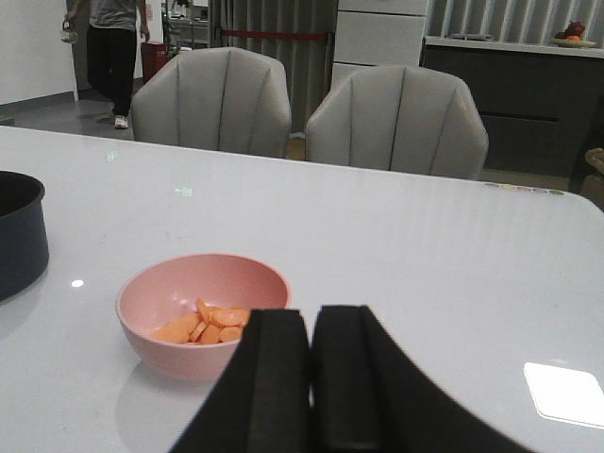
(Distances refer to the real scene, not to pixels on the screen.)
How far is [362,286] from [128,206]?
0.365 m

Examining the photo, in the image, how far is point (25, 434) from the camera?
0.309 m

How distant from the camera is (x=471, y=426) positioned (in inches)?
2.77

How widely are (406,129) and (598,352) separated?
0.933m

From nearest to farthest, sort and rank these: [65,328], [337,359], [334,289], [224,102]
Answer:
[337,359] < [65,328] < [334,289] < [224,102]

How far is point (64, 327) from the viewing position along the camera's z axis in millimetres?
414

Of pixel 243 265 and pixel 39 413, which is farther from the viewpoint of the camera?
pixel 243 265

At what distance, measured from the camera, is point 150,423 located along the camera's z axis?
32.6 centimetres

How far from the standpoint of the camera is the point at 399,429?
0.070 m

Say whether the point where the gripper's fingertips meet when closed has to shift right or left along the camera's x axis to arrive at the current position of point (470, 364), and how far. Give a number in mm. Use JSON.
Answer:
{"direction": "right", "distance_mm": 145}

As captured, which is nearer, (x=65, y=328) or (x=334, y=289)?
(x=65, y=328)

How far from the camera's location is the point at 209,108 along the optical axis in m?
1.410

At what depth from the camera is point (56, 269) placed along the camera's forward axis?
0.500 metres

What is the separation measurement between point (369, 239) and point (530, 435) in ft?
1.066

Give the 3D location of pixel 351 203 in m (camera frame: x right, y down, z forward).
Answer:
(0.085, -0.020, 0.748)

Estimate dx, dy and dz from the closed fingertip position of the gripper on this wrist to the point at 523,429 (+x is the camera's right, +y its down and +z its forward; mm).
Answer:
(161, 125, 226)

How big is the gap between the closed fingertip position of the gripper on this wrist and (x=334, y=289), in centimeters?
39.1

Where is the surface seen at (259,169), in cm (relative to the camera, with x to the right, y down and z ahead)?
(-7.6, -8.8, 87.9)

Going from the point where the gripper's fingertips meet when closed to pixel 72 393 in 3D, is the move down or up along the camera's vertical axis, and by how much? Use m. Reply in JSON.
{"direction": "down", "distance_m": 0.099}

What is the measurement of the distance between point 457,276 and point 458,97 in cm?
81.7

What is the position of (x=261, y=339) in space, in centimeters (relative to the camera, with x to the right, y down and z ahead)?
(-0.8, 2.6, 9.7)

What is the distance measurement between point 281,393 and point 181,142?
4.632ft

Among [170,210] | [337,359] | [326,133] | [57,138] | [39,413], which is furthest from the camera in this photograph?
[326,133]

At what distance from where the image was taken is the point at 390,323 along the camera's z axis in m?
0.453

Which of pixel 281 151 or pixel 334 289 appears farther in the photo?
pixel 281 151

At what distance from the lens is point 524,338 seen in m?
0.447
